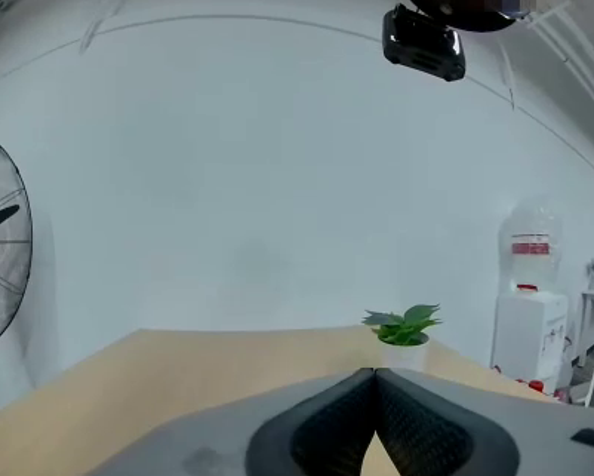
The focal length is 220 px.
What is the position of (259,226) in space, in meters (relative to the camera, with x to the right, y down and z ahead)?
(-0.127, -0.041, 0.793)

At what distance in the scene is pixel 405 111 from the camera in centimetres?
86.9

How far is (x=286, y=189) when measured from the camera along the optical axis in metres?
0.808

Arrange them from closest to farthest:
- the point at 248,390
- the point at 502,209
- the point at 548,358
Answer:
the point at 248,390
the point at 548,358
the point at 502,209

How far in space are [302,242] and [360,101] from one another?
644 mm

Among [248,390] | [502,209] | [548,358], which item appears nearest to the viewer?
[248,390]

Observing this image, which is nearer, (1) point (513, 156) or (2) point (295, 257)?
(2) point (295, 257)

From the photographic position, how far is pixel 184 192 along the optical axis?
791 millimetres

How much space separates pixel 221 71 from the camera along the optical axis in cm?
84.0

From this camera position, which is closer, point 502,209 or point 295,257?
point 295,257

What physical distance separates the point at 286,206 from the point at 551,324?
4.160ft

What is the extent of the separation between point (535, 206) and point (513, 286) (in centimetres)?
43.1

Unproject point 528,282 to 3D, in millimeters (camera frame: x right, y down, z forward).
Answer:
(1069, 195, 670)

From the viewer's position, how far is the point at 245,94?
2.739ft

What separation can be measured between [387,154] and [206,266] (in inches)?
31.38

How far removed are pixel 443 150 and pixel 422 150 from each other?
0.125 metres

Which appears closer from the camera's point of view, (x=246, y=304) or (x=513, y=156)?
(x=246, y=304)

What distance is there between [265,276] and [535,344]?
3.925 feet

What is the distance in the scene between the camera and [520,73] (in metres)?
1.004

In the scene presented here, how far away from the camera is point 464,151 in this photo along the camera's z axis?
87.3 cm

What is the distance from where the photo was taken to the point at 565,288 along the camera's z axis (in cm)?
84.6

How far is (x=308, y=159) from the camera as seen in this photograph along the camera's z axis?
823 millimetres

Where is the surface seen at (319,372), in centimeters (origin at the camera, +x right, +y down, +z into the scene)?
(3.4, 29.1, 43.7)
